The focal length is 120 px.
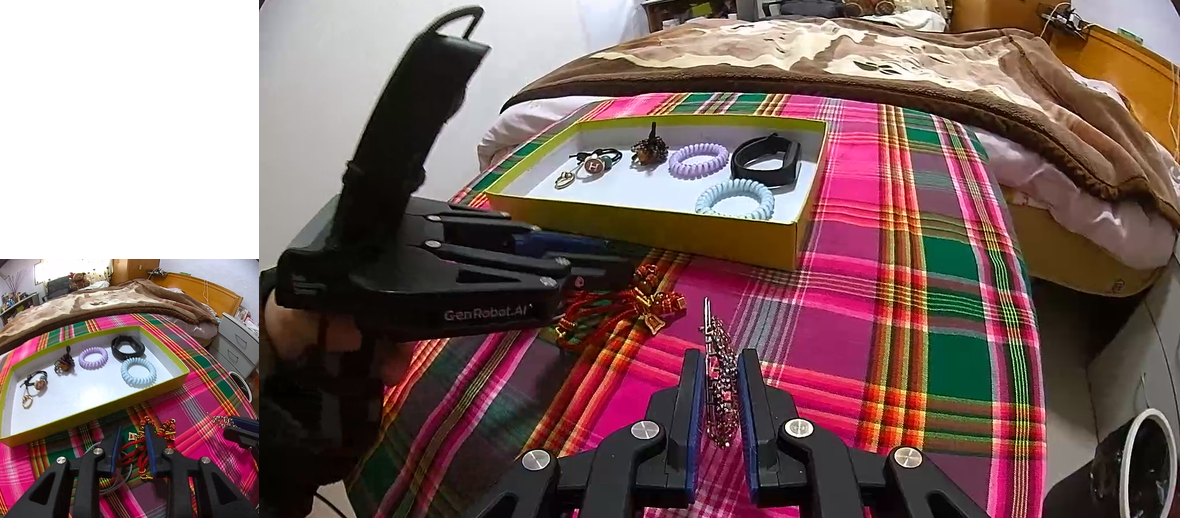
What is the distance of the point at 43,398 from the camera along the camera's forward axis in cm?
14.8

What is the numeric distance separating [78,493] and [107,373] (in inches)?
6.29

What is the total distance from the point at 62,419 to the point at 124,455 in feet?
0.233

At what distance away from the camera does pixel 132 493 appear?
89mm

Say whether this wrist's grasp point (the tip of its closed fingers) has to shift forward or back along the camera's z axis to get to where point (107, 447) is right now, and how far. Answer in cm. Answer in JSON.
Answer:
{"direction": "back", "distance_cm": 4.8}

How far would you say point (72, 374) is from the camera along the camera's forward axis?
0.581ft

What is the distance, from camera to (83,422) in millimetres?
127

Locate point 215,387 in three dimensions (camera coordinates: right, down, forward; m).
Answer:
(0.156, -0.003, 0.183)

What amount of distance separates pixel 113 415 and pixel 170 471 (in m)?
0.098

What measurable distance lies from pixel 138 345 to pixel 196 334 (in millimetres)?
610

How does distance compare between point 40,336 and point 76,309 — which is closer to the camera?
point 40,336

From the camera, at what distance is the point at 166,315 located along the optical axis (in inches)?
19.91

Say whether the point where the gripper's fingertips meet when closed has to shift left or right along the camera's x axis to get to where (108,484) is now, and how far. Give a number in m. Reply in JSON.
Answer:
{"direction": "left", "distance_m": 0.025}

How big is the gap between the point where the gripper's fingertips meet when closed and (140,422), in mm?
14

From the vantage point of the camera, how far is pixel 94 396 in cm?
15.7

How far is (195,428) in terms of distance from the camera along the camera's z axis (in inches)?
5.39

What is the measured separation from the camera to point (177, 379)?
5.71 inches

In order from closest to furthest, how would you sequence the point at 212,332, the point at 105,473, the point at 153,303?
the point at 105,473, the point at 153,303, the point at 212,332

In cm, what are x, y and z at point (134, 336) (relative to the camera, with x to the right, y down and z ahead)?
(1.0, -10.8, 23.9)

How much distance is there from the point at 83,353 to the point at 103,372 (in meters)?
0.060

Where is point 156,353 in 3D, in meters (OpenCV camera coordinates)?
(0.047, -0.063, 0.212)

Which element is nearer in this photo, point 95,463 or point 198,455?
point 95,463

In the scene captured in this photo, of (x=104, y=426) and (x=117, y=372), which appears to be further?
(x=117, y=372)

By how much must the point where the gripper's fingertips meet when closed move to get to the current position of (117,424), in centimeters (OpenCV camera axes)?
(-1.7, -0.2, 0.9)

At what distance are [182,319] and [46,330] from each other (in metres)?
0.641

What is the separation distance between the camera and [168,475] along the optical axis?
0.192ft

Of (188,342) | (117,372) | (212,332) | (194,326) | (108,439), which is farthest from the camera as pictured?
(212,332)
